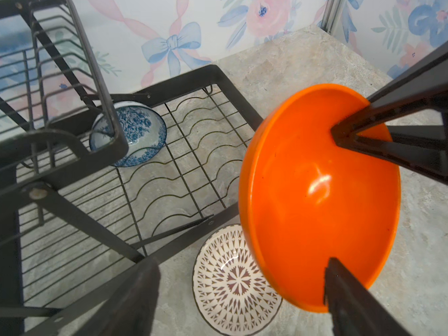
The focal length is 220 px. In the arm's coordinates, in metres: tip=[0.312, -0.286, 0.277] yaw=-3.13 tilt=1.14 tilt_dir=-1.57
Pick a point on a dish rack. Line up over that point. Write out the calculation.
Dish rack: at (26, 204)
Where the gripper would land: (237, 311)
Offset right in the image ≈ -0.129 m
Offset up in the image ≈ 0.038 m
Image right, in the arm's axes = (cos(yaw), sin(yaw)) = (cos(-3.13), sin(-3.13)) = (-1.000, -0.012)
Image up, in the arm's axes = (-sin(yaw), cos(yaw)) = (0.012, -1.000)
Move = offset right * image right + offset up * image up = -0.129 * (-1.000, -0.012) + 0.038 * (0.012, -1.000) = (0.129, -0.036) m
Target = tip + move = (0.312, -0.286) + (0.129, -0.036) = (0.441, -0.322) m
Length of the move = sqrt(0.129^2 + (-0.036)^2) = 0.134 m
Lined up already (within 0.02 m)? 0.134 >= 0.02, so no
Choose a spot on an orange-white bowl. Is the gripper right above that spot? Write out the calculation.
Orange-white bowl: at (319, 195)
Where the gripper would land: (237, 311)
Offset right in the image ≈ 0.058 m
Offset up in the image ≈ 0.051 m
Image right, in the arm's axes = (cos(yaw), sin(yaw)) = (cos(-3.13), sin(-3.13)) = (-1.000, -0.012)
Image up, in the arm's axes = (-sin(yaw), cos(yaw)) = (0.012, -1.000)
Move = offset right * image right + offset up * image up = 0.058 * (-1.000, -0.012) + 0.051 * (0.012, -1.000) = (-0.057, -0.052) m
Target = tip + move = (0.312, -0.286) + (-0.057, -0.052) = (0.255, -0.338) m
Length of the move = sqrt((-0.057)^2 + (-0.052)^2) = 0.077 m
Lined up (within 0.02 m)? 0.077 >= 0.02, so no
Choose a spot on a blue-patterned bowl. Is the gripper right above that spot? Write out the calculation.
Blue-patterned bowl: at (142, 121)
Where the gripper would land: (237, 311)
Offset right in the image ≈ -0.178 m
Offset up in the image ≈ 0.266 m
Image right, in the arm's axes = (cos(yaw), sin(yaw)) = (cos(-3.13), sin(-3.13)) = (-1.000, -0.012)
Image up, in the arm's axes = (-sin(yaw), cos(yaw)) = (0.012, -1.000)
Move = offset right * image right + offset up * image up = -0.178 * (-1.000, -0.012) + 0.266 * (0.012, -1.000) = (0.181, -0.264) m
Target = tip + move = (0.312, -0.286) + (0.181, -0.264) = (0.493, -0.550) m
Length of the move = sqrt(0.181^2 + (-0.264)^2) = 0.320 m
Lined up (within 0.02 m)? 0.320 >= 0.02, so no
